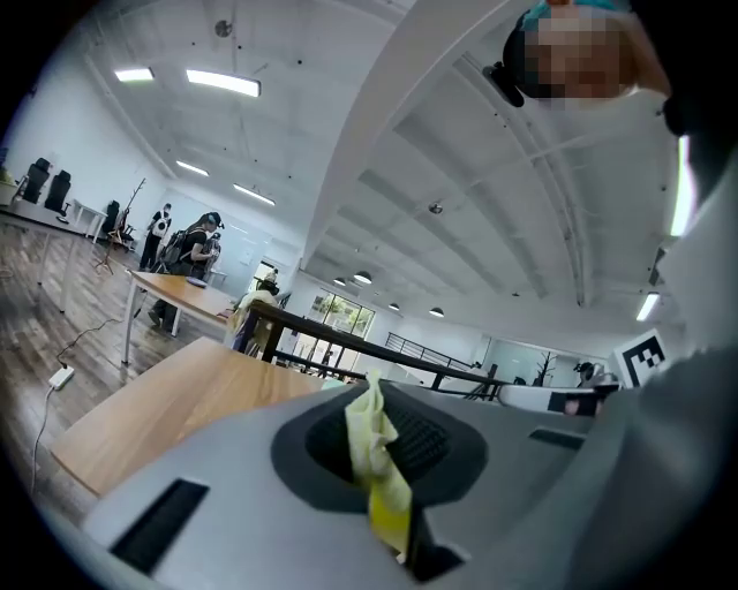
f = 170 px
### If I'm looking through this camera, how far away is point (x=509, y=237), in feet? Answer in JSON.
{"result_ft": 8.8}

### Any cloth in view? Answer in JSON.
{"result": true}

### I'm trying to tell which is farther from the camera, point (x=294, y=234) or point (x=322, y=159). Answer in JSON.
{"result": "point (x=294, y=234)"}

